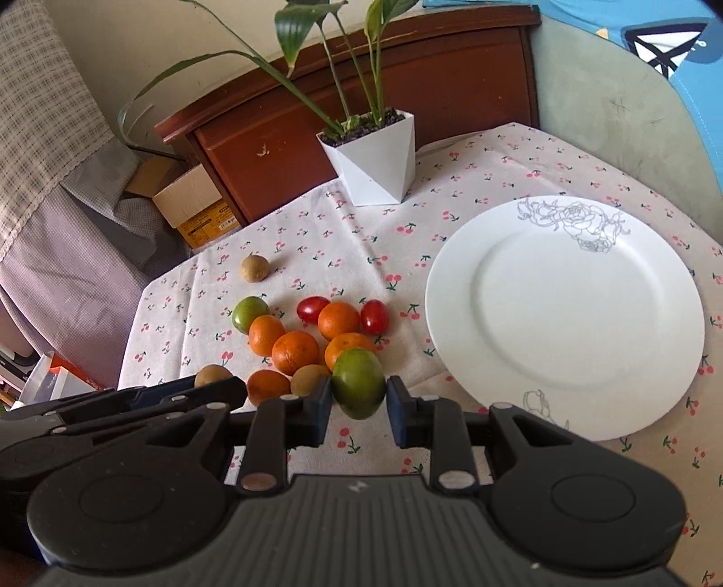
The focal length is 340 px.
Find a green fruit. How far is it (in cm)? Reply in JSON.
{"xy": [357, 378], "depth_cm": 13.7}
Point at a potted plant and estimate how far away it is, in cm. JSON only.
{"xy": [370, 149], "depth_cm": 29.3}
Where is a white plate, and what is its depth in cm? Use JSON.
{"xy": [563, 310], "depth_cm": 19.1}
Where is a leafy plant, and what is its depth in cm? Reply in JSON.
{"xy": [294, 21], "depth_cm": 12.5}
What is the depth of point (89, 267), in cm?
41.4
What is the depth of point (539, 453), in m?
0.060
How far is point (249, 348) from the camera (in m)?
0.269
